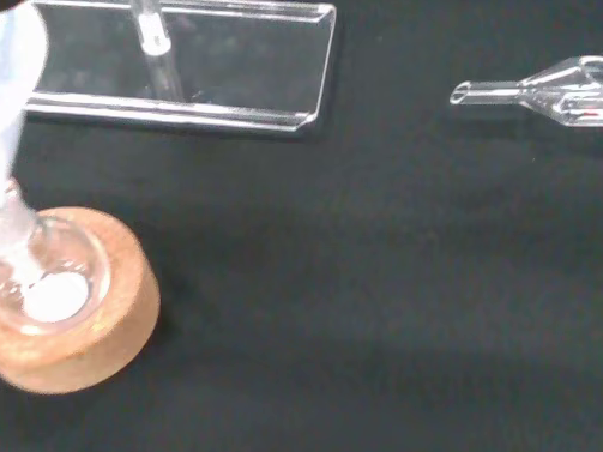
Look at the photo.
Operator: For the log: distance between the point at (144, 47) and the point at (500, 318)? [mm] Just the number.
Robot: 255
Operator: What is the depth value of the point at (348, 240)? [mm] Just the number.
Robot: 356
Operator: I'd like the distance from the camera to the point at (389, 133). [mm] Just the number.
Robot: 396
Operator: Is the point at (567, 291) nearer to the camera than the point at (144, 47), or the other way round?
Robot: point at (567, 291)
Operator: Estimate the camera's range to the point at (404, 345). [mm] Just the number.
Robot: 322
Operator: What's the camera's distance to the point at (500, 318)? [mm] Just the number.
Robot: 328
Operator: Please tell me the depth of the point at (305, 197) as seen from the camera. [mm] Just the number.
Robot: 373
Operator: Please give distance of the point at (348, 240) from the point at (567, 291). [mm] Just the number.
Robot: 104
